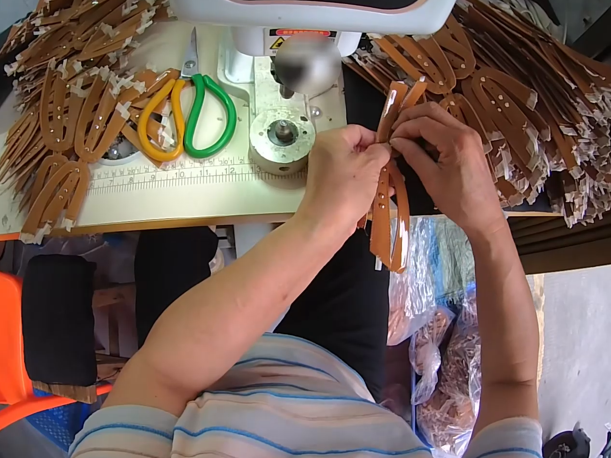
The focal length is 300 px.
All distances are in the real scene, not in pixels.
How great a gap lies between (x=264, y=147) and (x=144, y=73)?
0.19 m

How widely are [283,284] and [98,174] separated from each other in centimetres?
23.4

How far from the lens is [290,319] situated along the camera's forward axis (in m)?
0.52

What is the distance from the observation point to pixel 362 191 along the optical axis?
21.8 cm

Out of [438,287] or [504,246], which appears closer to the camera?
[504,246]

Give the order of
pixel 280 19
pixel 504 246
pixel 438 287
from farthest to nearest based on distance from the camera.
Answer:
pixel 438 287 → pixel 504 246 → pixel 280 19

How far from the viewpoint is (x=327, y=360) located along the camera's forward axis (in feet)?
1.26

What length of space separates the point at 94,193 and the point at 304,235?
0.23m

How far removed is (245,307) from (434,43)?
12.68 inches

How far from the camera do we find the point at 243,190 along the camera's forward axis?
0.28 m

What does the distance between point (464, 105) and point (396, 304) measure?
658mm

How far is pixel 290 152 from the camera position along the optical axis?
0.26 metres

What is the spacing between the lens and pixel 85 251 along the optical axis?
3.084 ft

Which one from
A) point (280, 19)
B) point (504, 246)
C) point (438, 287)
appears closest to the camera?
point (280, 19)

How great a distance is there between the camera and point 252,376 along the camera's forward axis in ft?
0.97

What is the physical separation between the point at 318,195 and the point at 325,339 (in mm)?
292

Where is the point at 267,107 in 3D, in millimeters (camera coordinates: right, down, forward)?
(-35, -117, 269)

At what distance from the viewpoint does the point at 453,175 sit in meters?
0.21

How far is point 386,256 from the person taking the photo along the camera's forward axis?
262mm

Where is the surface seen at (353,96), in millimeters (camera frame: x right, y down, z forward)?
(56, -148, 310)

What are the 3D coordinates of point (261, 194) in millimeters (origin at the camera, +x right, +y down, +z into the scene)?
(-41, -33, 282)
